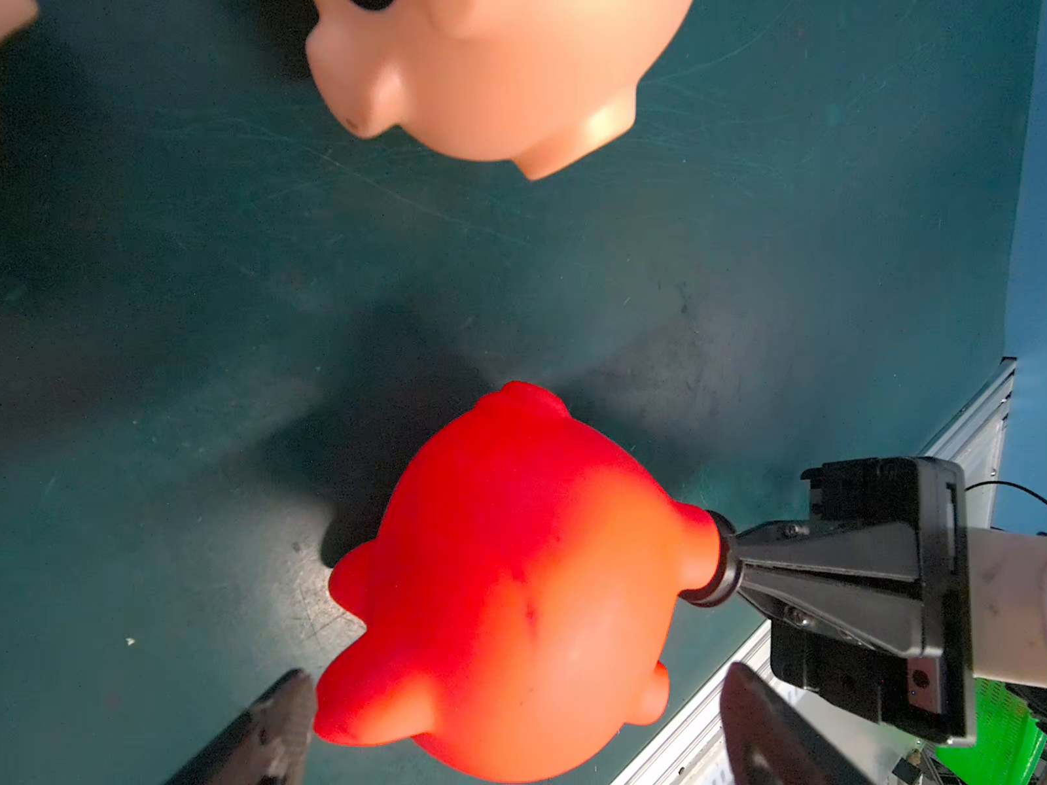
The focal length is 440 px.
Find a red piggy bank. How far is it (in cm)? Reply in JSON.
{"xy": [528, 565], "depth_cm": 11.5}
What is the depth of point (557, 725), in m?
0.119
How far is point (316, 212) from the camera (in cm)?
15.1
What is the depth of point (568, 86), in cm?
10.5
